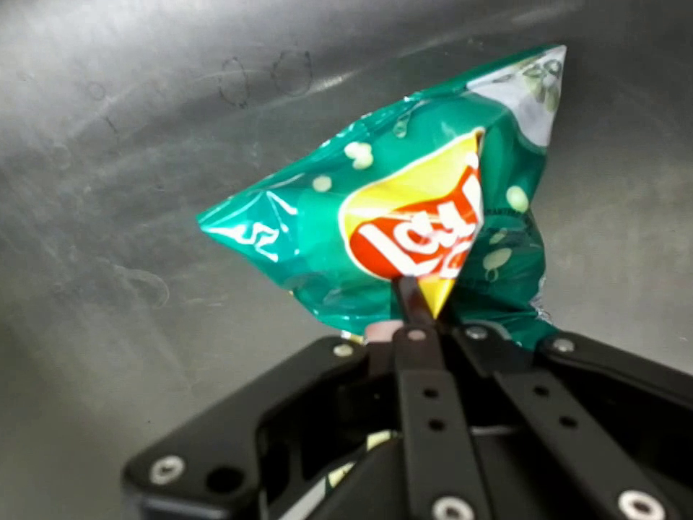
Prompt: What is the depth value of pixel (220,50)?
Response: The camera is 19.2 centimeters from pixel (220,50).

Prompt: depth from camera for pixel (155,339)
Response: The depth is 26.8 centimeters.

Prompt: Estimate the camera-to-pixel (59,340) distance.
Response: 25.0 centimeters, roughly.

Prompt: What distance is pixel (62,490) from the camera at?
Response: Its depth is about 24.0 centimeters.

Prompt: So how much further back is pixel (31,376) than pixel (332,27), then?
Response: 5.0 centimeters.

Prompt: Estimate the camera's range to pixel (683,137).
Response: I'd say 20.6 centimeters.

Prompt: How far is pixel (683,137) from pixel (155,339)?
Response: Close to 25.0 centimeters.

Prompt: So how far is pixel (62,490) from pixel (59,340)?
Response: Around 6.9 centimeters, point to point.

